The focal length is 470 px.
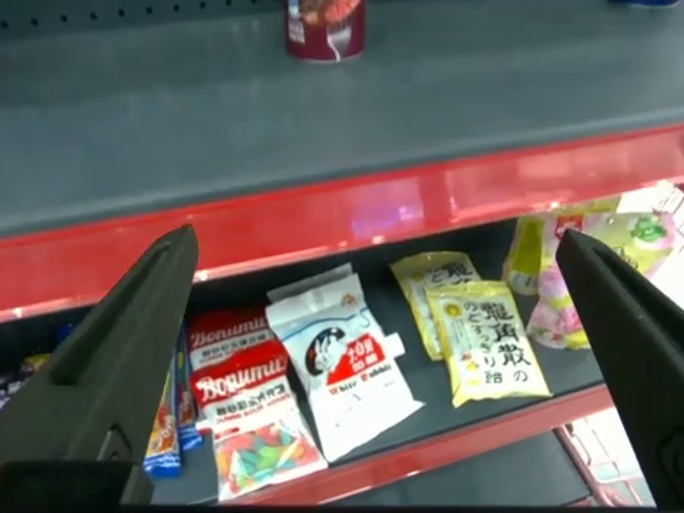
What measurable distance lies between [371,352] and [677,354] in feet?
1.782

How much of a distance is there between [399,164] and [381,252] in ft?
1.641

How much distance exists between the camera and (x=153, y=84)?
1.149 ft

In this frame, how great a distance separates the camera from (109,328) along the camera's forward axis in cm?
9.1

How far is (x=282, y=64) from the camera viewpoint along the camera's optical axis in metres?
0.372

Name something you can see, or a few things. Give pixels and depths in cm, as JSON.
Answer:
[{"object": "shelf", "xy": [361, 200], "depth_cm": 25.9}]

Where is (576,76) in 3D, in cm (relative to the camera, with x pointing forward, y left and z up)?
(34.4, -17.4, 13.4)

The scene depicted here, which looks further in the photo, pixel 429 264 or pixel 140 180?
pixel 429 264

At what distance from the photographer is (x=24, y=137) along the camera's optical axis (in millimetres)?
296

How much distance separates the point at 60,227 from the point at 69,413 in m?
0.188

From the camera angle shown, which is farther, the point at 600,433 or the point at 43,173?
the point at 600,433

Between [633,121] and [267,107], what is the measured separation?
0.777ft

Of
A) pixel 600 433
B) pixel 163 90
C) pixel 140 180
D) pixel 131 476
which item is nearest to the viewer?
pixel 131 476

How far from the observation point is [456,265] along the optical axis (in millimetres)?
756

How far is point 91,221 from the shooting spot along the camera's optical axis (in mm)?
231

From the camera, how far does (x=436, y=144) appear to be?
271mm

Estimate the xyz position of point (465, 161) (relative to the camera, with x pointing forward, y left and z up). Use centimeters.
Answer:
(26.8, -7.1, 5.4)

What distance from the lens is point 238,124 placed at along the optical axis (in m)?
0.300
